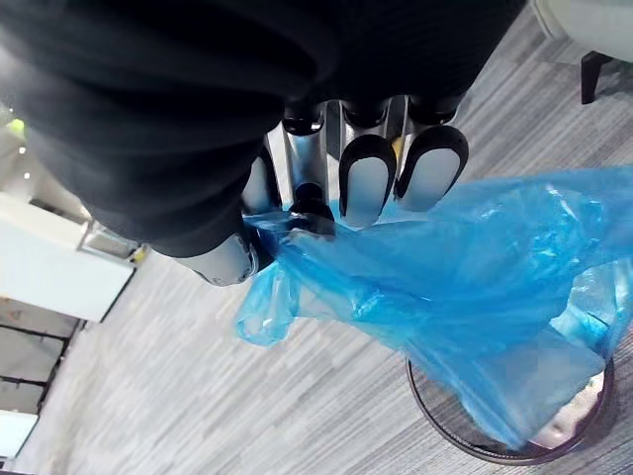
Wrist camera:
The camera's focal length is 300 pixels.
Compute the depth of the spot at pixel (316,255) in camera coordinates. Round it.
10 centimetres, roughly.
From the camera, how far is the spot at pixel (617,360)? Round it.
That's 45 centimetres.
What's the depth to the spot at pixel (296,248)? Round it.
The depth is 10 centimetres.
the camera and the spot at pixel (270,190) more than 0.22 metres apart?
no
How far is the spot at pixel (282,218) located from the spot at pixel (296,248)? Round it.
I get 1 centimetre.
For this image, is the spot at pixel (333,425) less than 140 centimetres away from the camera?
yes
